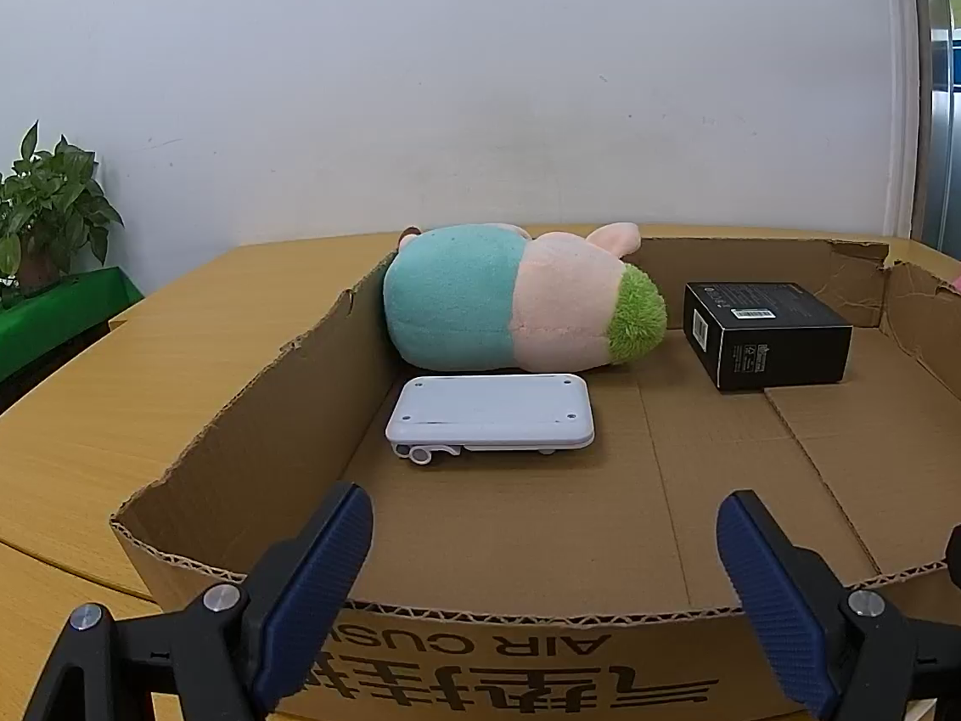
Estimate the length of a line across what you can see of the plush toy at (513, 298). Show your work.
Real span ≈ 17.5 cm
Edge pixels: (384, 299), (661, 297)
Apparent span = √((661 − 384)² + (299 − 297)²) = 277 px
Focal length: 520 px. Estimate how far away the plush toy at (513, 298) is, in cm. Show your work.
Depth = focal length × real span ÷ apparent span = 520 × 17.5 ÷ 277 = 32.9 cm
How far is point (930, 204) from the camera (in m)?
0.822
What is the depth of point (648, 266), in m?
0.414
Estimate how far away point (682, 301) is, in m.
0.421
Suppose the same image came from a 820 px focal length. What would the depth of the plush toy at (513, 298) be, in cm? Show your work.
Depth = focal length × real span ÷ apparent span = 820 × 17.5 ÷ 277 = 51.8 cm
